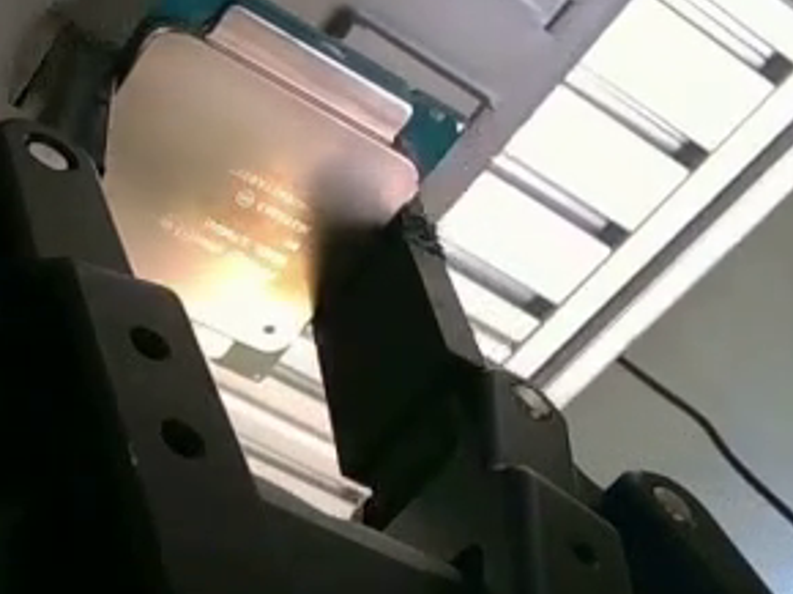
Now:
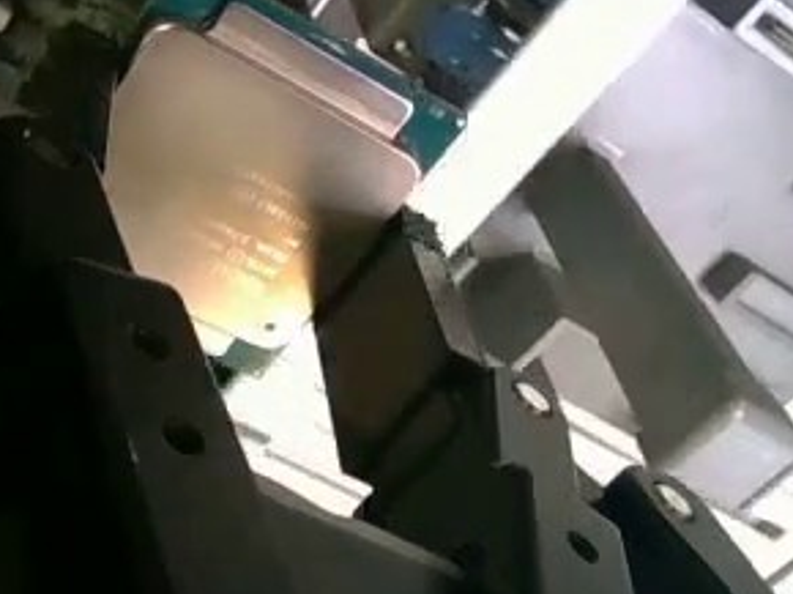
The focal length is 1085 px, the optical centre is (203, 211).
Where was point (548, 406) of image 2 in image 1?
on the gripper
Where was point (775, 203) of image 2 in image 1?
out of view
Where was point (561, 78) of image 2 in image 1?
out of view
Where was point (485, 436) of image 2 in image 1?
on the gripper
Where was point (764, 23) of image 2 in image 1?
out of view
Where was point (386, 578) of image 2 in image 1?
on the gripper
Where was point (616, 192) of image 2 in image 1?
out of view
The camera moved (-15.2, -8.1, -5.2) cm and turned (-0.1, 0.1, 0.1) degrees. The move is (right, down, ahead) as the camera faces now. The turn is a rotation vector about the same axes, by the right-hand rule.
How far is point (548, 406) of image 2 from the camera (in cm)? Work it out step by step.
In image 1: it moves with the camera, so can't triangulate
Depth ≈ 11.8 cm
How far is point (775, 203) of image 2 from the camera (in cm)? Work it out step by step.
In image 1: out of view, so can't triangulate
Depth ≈ 38.6 cm
